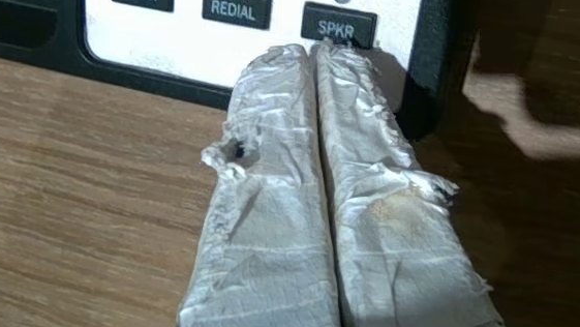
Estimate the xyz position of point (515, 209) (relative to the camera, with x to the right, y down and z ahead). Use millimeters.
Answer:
(54, 11, 166)

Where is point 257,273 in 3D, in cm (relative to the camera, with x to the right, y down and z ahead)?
(-0.4, 1.2, 7.5)

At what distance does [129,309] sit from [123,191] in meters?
0.037

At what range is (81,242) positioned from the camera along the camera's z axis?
19.8 centimetres

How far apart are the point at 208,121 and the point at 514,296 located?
90 millimetres

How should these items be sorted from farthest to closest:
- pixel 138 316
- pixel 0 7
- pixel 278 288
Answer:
pixel 138 316 > pixel 0 7 > pixel 278 288

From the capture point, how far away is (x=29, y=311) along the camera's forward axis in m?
0.213

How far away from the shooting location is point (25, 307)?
0.697 ft

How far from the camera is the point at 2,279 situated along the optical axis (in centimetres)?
21.2

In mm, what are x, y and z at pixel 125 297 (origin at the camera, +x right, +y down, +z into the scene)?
(-49, 39, 198)

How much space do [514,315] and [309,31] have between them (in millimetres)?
94

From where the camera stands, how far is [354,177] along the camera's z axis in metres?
0.088

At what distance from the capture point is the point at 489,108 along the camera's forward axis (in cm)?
16.0

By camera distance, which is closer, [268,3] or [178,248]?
[268,3]

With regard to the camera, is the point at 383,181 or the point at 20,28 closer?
the point at 383,181

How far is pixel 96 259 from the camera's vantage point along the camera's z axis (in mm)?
198

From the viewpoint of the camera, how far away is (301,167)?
0.293 feet

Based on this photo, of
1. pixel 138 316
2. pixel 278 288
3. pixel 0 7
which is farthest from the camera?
pixel 138 316

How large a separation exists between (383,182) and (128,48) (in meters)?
0.081

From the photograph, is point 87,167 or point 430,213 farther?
point 87,167

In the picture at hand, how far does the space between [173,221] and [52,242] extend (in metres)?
0.042

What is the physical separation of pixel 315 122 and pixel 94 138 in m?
0.106

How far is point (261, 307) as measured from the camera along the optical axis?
7.1 cm
